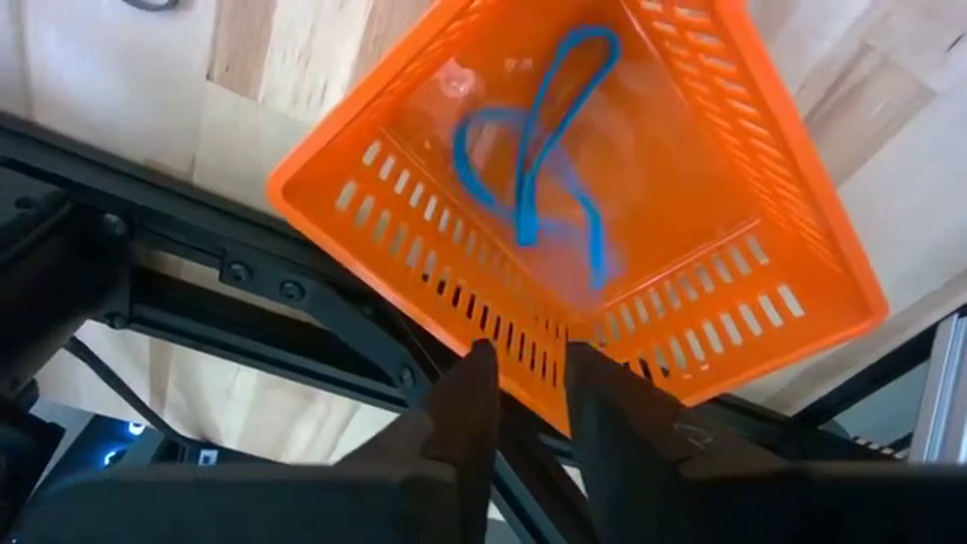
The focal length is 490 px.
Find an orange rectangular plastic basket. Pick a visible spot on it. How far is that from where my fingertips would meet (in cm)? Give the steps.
Where the fingertips would meet: pixel (533, 362), depth ≈ 11.0 cm
Orange rectangular plastic basket: pixel (744, 289), depth ≈ 18.3 cm
Forward = object depth - fingertip depth = 18.3 - 11.0 = 7.3 cm
Right of the fingertips ≈ 8.6 cm
Down from the fingertips ≈ -1.4 cm
Distance = √(forward² + right² + down²) = √(7.3² + 8.6² + (-1.4)²) = 11.4 cm
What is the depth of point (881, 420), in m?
0.253
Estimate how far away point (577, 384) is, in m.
0.087
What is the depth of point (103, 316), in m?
0.202
